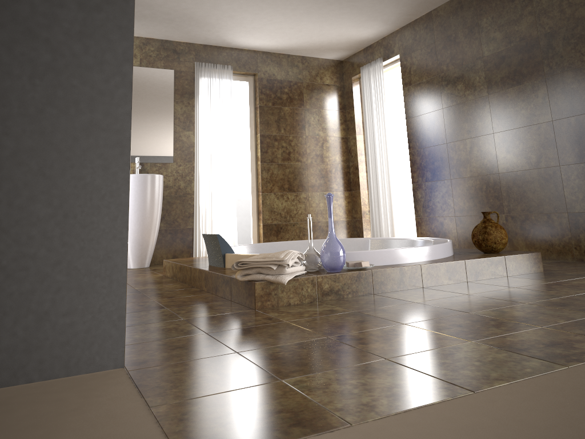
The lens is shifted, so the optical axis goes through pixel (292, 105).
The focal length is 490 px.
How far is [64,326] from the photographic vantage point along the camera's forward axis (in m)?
1.42

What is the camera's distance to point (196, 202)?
5.44 meters

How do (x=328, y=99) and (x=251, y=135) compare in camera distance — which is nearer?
(x=251, y=135)

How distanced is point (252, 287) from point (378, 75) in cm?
403

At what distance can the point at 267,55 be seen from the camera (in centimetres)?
631

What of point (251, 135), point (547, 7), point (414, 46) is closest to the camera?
point (547, 7)

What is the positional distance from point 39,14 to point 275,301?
1619 millimetres

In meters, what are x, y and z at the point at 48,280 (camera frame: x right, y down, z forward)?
(-0.71, 0.51, 1.43)

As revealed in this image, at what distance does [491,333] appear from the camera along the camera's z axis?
65.5 inches

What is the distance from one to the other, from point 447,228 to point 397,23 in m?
2.28

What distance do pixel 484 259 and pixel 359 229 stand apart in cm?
331

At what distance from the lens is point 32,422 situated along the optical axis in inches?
42.6

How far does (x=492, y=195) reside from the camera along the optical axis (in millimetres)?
4406

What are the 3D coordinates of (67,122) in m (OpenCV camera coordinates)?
(-0.70, 0.05, 1.54)

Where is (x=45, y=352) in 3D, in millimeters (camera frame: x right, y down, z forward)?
(-695, 695, 1389)

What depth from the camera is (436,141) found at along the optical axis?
16.7 feet

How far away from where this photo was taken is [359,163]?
20.8ft

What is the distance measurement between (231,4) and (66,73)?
11.3ft

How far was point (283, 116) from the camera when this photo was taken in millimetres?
6216

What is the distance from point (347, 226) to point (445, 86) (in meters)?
2.31

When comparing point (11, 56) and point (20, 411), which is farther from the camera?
point (11, 56)

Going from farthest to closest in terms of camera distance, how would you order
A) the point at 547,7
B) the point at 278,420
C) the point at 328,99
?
the point at 328,99, the point at 547,7, the point at 278,420

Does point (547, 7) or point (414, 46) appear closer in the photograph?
point (547, 7)
